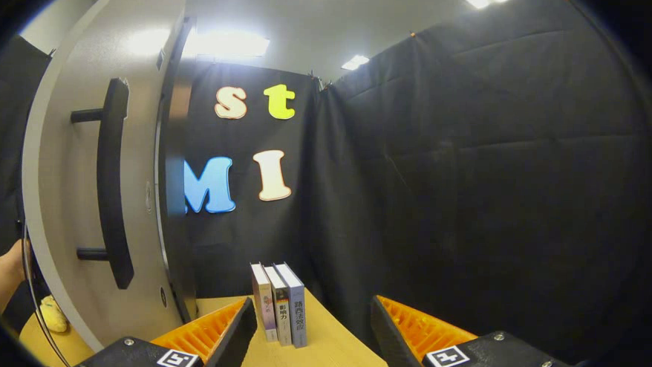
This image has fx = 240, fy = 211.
Estimate the real-world distance between the point at (x=255, y=85) and the point at (x=391, y=151). Answer: Around 928 millimeters.
Next, the distance between the point at (x=346, y=269) and the point at (x=491, y=184). Answer: Around 784 millimeters.
depth check: the point at (x=391, y=151) vs the point at (x=255, y=85), which is farther Answer: The point at (x=255, y=85).
How far is the point at (x=235, y=72) away from the point at (x=464, y=115)? Answer: Around 1254 millimeters.
Is the point at (x=491, y=184) or the point at (x=346, y=269) the nearer one? Answer: The point at (x=491, y=184).
Which lies at the greater depth: the point at (x=401, y=351) or the point at (x=464, y=115)? Answer: The point at (x=464, y=115).
